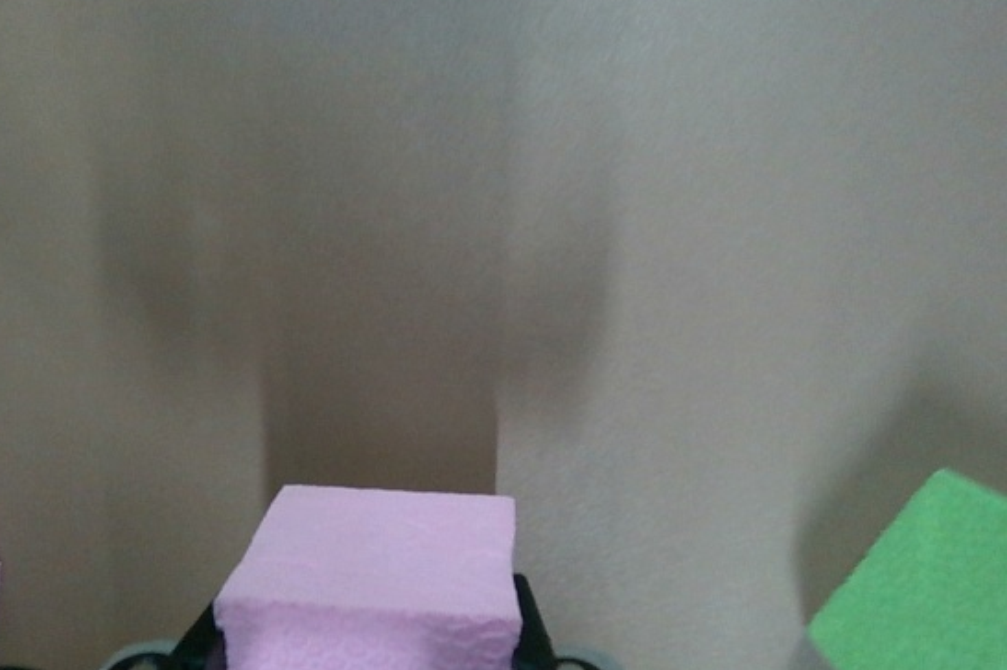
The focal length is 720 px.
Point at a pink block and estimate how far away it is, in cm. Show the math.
Pixel: (367, 612)
Endpoints: (226, 640), (513, 646)
Size in the image = sqrt((513 - 226)**2 + (646 - 640)**2) = 287 px
Physical size ~ 5.1 cm
Depth = focal length * physical size / size in the image = 720 * 5.1 / 287 = 12.8 cm
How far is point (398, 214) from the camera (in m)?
0.20
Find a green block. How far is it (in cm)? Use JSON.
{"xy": [910, 632], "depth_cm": 17.5}
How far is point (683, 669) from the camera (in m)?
0.21
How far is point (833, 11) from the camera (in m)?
0.18
